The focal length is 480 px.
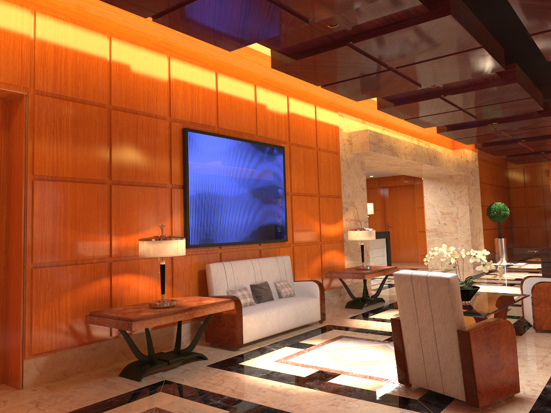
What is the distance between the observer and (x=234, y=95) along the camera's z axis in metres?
6.61

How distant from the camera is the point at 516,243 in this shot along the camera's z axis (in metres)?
19.2

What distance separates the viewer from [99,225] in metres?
4.82

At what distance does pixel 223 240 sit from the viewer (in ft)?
20.1

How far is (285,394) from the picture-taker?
151 inches

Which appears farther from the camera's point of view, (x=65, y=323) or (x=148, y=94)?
(x=148, y=94)

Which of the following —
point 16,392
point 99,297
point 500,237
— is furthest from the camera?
point 500,237

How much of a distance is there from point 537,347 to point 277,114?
455 cm

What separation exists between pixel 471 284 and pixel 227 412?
2.88 m

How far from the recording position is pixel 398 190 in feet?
55.4

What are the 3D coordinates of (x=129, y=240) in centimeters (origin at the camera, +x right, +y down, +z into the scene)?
(-155, 56, 509)

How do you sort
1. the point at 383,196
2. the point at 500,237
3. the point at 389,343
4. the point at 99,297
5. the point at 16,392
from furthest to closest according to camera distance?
1. the point at 383,196
2. the point at 500,237
3. the point at 389,343
4. the point at 99,297
5. the point at 16,392

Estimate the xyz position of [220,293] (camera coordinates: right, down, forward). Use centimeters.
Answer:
(-66, 126, 566)

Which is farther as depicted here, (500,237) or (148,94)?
(500,237)

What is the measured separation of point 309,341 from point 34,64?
413cm

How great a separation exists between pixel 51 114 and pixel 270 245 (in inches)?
140

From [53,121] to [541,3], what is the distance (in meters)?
4.63

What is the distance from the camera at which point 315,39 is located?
5214mm

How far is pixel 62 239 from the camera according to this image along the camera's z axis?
4506mm

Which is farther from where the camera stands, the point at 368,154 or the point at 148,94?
the point at 368,154

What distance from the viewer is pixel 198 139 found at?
5924 millimetres

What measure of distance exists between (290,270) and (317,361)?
215cm

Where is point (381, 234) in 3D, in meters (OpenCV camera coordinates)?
(2.99, 1.31, 13.40)
